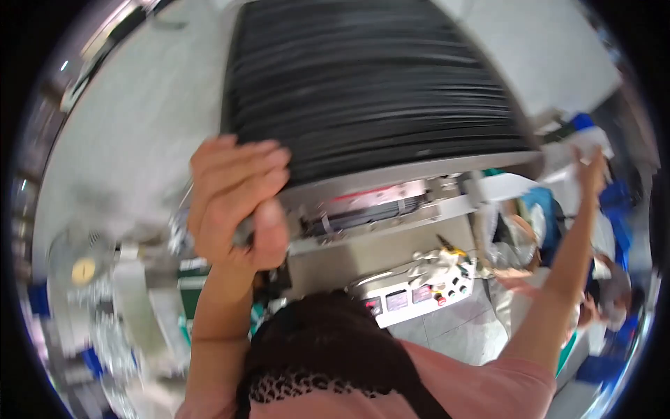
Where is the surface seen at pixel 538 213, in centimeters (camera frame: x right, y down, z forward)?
(119.6, -6.0, 86.7)

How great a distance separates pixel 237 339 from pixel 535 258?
109.9 centimetres

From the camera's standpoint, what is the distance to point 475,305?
1.09 m

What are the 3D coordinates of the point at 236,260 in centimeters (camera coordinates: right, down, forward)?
(-7.0, 2.5, 13.2)

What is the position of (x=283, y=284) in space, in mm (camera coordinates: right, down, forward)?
(-171, 184, 618)

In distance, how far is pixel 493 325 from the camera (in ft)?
3.35

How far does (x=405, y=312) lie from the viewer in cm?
64.2

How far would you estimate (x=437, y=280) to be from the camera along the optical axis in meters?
0.58

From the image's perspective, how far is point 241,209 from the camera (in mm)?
104

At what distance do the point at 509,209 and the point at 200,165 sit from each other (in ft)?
3.38

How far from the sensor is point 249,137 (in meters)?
0.13

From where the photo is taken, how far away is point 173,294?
733 mm

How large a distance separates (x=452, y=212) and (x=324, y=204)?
394 mm

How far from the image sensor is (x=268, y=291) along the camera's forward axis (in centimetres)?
58.9

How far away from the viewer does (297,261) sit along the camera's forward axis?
26.16 inches
